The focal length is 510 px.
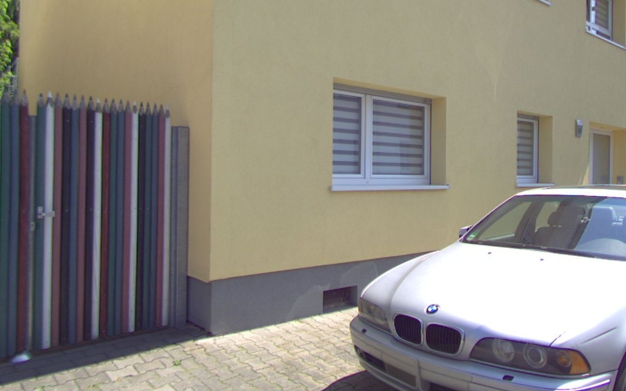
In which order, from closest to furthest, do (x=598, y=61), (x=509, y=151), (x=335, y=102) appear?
1. (x=335, y=102)
2. (x=509, y=151)
3. (x=598, y=61)

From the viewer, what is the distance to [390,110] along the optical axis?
642 centimetres

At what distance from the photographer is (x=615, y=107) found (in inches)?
397

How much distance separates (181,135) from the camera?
15.7 ft

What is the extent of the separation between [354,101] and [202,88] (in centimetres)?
204

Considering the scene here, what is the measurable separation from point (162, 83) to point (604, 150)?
33.7 ft

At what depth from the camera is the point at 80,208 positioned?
4303 millimetres

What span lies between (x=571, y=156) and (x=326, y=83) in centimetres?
582

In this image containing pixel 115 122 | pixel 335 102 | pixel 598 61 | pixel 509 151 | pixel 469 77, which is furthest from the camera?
pixel 598 61

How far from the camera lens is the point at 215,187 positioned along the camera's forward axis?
15.0 ft

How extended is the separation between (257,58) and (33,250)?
2454 millimetres

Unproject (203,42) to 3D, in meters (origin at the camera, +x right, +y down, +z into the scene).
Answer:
(-1.00, -1.35, 4.62)

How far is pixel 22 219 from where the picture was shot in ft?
13.2

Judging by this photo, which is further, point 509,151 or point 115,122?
point 509,151

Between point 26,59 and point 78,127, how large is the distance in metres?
8.56

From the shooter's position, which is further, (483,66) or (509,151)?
(509,151)

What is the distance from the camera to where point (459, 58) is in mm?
6737

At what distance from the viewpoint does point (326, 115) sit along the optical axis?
17.5ft

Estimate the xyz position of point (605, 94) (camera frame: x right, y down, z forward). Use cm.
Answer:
(578, -193, 974)

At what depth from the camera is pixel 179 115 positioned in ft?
16.7

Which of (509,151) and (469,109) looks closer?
(469,109)

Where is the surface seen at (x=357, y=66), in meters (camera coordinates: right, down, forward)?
(0.49, -1.39, 5.58)

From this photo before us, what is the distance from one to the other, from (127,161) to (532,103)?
6.40m
